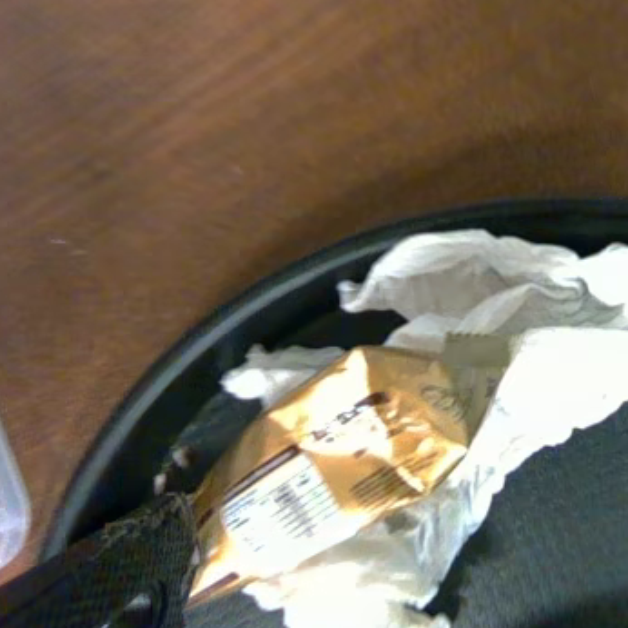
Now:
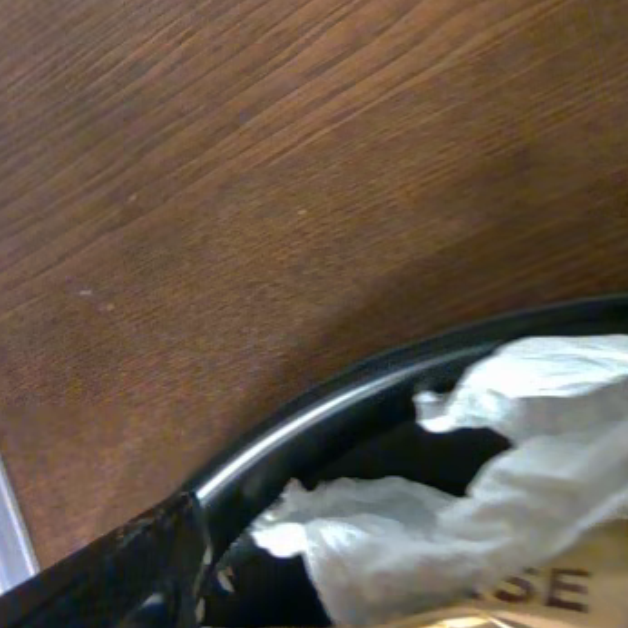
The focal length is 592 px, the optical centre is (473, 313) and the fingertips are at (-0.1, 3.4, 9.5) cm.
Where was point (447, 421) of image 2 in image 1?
[361, 304]
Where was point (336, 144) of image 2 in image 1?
[263, 118]
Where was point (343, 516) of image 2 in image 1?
[295, 369]
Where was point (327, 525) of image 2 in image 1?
[282, 372]
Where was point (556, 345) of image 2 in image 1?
[429, 239]
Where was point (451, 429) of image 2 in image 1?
[364, 309]
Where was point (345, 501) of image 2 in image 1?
[296, 363]
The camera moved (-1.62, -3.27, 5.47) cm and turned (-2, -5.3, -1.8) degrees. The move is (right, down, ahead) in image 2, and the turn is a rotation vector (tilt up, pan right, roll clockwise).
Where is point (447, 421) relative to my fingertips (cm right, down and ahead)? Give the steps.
Same point in image 1: (361, 304)
Lens distortion: small
With the camera's turn undone = (361, 304) rotated by (2, 5.3, 1.8) degrees = (417, 281)
Shift in y = 281 − 421 = -140 px
Pixels from centre = 281 − 313 = -32 px
Depth = (focal length × move down − pixels from centre × move ahead) ÷ shift = (592 × (-3.27) − (-32) × 5.47) ÷ (-140) = (-1935.84 − (-175.04)) ÷ (-140) = -1760.8 ÷ (-140) = 12.6 cm
Right of the camera = (x − centre x) × depth ÷ focal length = (447 − 473) × 12.6 ÷ 592 = -0.6 cm
Down from the camera = (y − centre y) × depth ÷ focal length = (421 − 313) × 12.6 ÷ 592 = 2.3 cm
From the fingertips = (right, down, depth) − fingertips = (-0.6, 2.3, 12.6) − (-0.1, 3.4, 9.5) = (-0.5, -1.1, 3.1) cm
Would closing now pinch that exact spot? no
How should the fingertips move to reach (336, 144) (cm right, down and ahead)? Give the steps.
Same point in image 1: (263, 118)
Lens distortion: small
With the camera's turn undone = (263, 118) rotated by (2, 5.3, 1.8) degrees = (327, 95)
Shift in y = 95 − 144 = -49 px
Pixels from centre = 95 − 313 = -218 px
Depth = (focal length × move down − pixels from centre × move ahead) ÷ shift = (592 × (-3.27) − (-218) × 5.47) ÷ (-49) = (-1935.84 − (-1192.46)) ÷ (-49) = -743.38 ÷ (-49) = 15.2 cm
Right of the camera = (x − centre x) × depth ÷ focal length = (336 − 473) × 15.2 ÷ 592 = -3.5 cm
Down from the camera = (y − centre y) × depth ÷ focal length = (144 − 313) × 15.2 ÷ 592 = -4.3 cm
From the fingertips = (right, down, depth) − fingertips = (-3.5, -4.3, 15.2) − (-0.1, 3.4, 9.5) = (-3.4, -7.7, 5.7) cm
Would closing now pinch that exact spot? no
